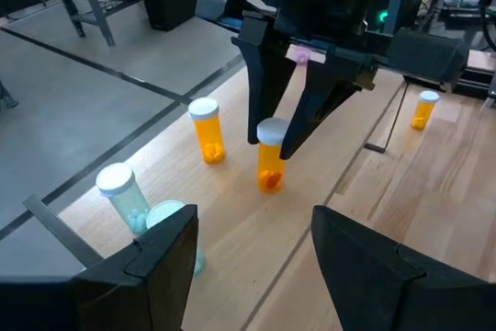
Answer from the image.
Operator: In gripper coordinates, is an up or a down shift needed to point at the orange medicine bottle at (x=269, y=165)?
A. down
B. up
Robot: A
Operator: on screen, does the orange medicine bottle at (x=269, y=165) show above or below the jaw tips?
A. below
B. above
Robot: B
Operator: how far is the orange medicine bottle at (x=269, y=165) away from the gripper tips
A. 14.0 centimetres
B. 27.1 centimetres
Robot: A
